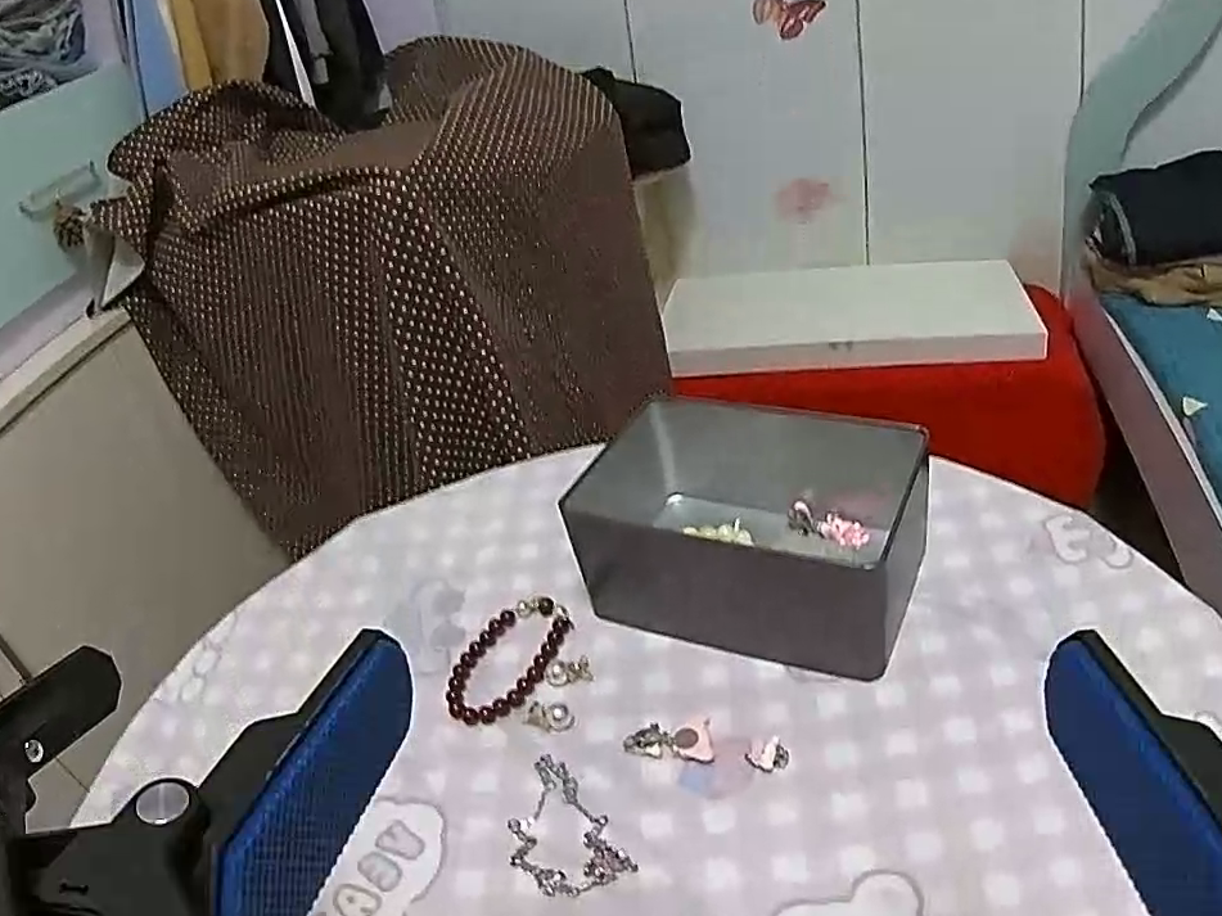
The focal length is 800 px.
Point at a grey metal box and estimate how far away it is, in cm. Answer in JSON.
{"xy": [808, 603], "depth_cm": 30.3}
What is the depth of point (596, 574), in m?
0.349
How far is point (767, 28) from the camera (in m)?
1.240
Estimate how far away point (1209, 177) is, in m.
1.090
